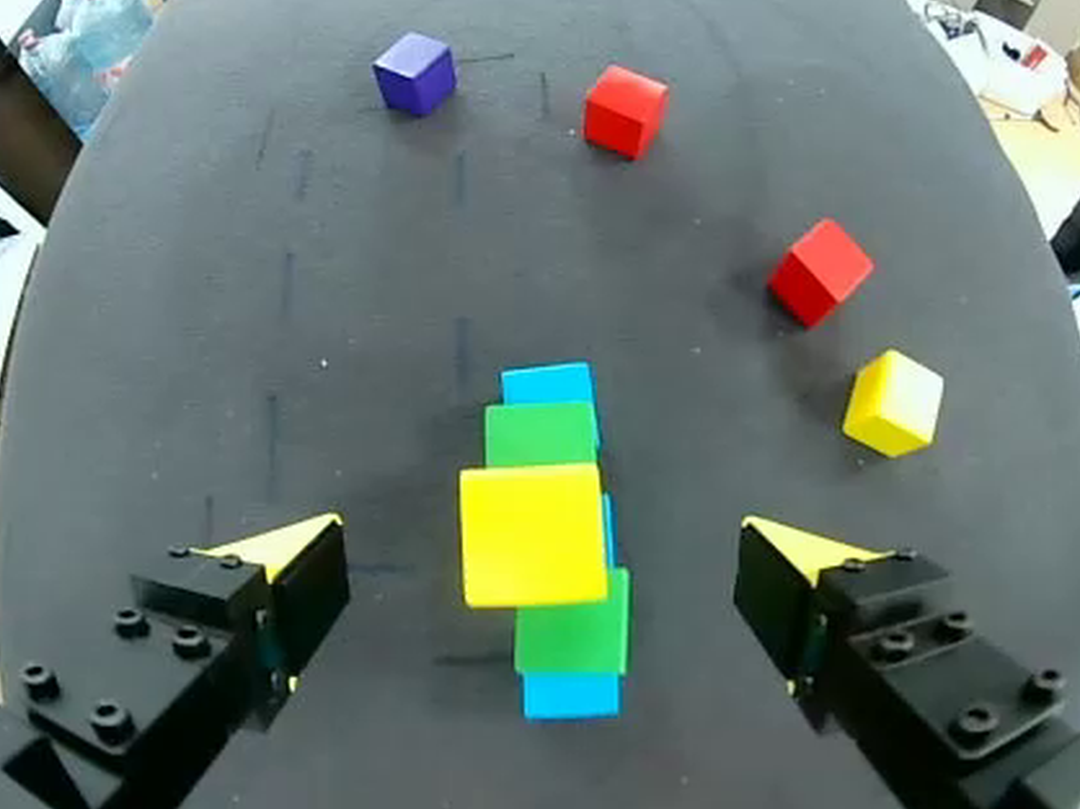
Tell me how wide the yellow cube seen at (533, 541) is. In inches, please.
1.2 inches
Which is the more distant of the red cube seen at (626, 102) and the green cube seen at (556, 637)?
the red cube
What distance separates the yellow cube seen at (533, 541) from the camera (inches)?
4.4 inches
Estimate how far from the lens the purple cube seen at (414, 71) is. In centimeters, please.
24.8 centimeters
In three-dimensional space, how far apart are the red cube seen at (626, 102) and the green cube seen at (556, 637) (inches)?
8.7 inches
